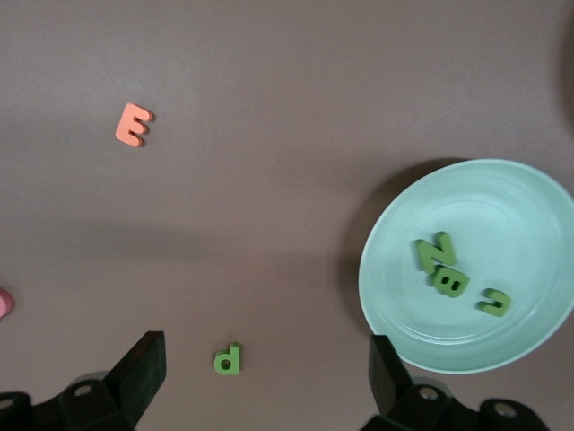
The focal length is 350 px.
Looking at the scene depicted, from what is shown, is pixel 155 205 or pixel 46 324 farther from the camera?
pixel 46 324

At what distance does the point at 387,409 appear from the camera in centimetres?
11.7

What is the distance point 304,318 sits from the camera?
0.337 m

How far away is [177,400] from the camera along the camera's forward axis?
1.176 feet

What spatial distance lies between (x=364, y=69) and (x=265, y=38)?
8.3 centimetres

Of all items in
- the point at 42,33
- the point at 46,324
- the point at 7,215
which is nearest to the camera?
the point at 42,33

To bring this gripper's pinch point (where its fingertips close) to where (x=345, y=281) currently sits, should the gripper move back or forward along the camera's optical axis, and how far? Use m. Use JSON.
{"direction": "forward", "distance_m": 0.163}

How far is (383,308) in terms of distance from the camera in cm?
31.9

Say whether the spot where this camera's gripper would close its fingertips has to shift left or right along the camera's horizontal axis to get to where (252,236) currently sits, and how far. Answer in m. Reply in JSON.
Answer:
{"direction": "left", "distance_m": 0.023}

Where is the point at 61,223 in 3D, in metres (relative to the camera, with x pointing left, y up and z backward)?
(0.205, -0.003, -0.310)

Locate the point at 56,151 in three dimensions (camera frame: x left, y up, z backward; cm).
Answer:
(20.0, 5.8, -29.5)

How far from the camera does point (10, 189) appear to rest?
0.302m

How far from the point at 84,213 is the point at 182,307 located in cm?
12.3

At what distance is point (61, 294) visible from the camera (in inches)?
12.90

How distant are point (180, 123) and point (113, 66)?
0.068 m

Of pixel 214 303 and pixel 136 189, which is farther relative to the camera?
pixel 214 303

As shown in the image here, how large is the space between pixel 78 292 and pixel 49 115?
6.33 inches

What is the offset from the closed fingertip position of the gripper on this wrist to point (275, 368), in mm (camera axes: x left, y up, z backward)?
(4, -88, -186)

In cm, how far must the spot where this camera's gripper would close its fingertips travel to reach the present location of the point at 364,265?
15.3

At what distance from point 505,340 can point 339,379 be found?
164 millimetres

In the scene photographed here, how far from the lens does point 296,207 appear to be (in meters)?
0.310

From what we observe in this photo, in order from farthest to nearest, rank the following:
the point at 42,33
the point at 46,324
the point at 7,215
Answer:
the point at 46,324
the point at 7,215
the point at 42,33

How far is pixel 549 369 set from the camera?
354 mm

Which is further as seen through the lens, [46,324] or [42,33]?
[46,324]

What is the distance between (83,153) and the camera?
29.6cm

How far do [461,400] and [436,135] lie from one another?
0.277 m

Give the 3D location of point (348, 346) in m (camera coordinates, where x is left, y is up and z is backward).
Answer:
(-0.058, -0.126, -0.345)
